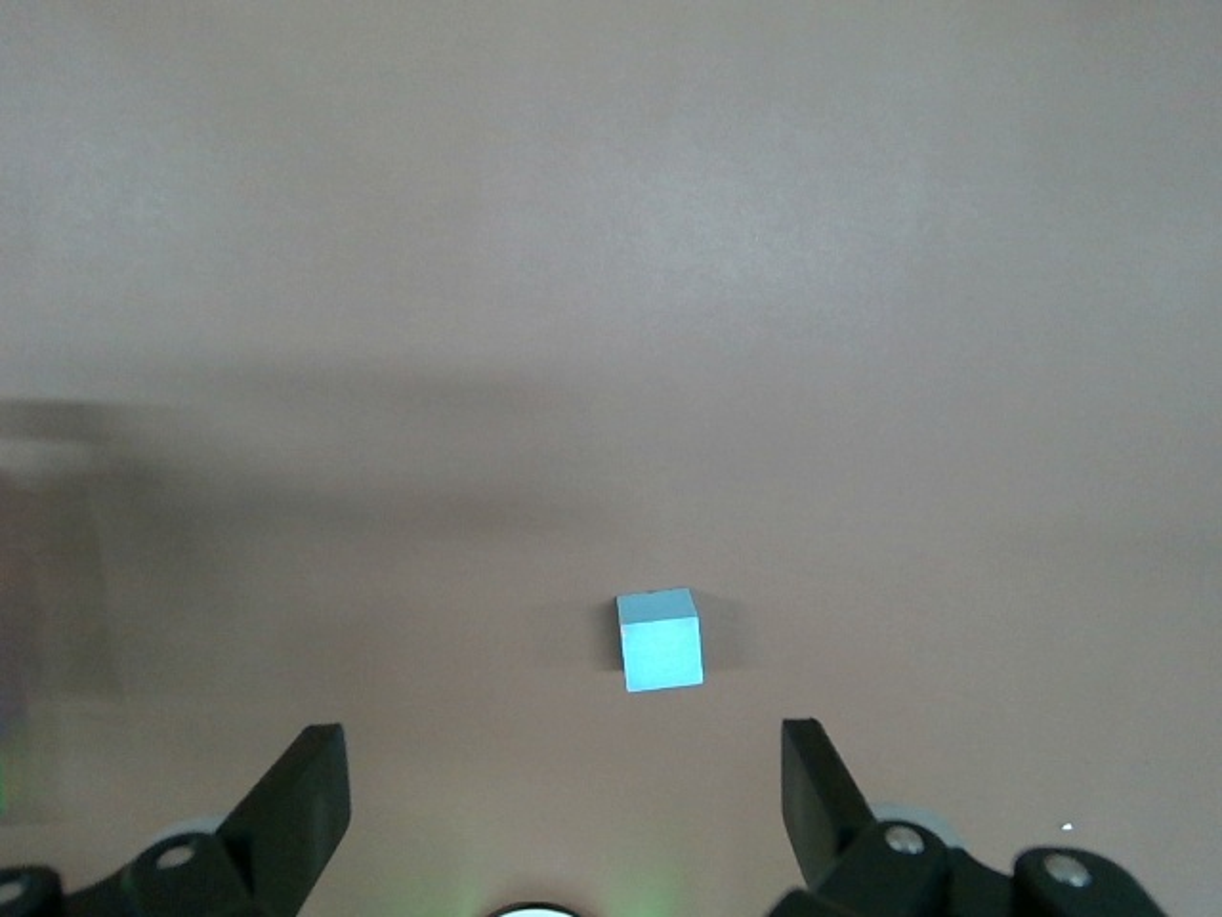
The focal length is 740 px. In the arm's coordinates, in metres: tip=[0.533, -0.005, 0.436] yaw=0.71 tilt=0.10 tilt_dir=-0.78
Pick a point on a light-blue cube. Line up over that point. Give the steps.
Light-blue cube: pixel (659, 640)
Spot straight below the gripper: (592, 418)
Gap right in the image ≈ 0.051 m
Gap up in the image ≈ -0.171 m
Image right, in the arm's axes = (cos(yaw), sin(yaw)) = (cos(0.71), sin(0.71)) = (0.758, 0.652)
Image up, in the arm's axes = (-sin(yaw), cos(yaw)) = (-0.652, 0.758)
Move = gap right × image right + gap up × image up = 0.051 × (0.758, 0.652) + (-0.171) × (-0.652, 0.758) = (0.150, -0.096) m
Goal = tip + move = (0.533, -0.005) + (0.150, -0.096) = (0.683, -0.101) m
Length of the move = √(0.150² + (-0.096)²) = 0.178 m
Lined up already (within 0.02 m)? 0.178 ≥ 0.02, so no
